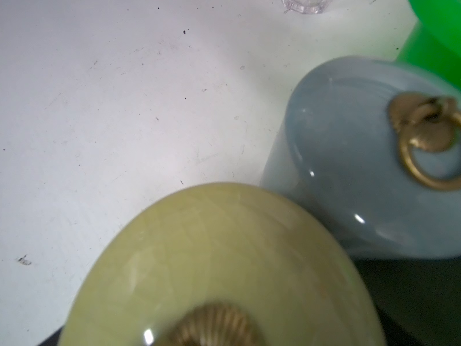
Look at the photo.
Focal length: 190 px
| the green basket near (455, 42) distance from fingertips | 14.7 cm. |
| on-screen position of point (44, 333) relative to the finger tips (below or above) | Below. |
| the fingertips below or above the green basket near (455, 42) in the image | Below. |
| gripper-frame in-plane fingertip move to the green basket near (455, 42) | 10.2 cm right, 9.7 cm up. |
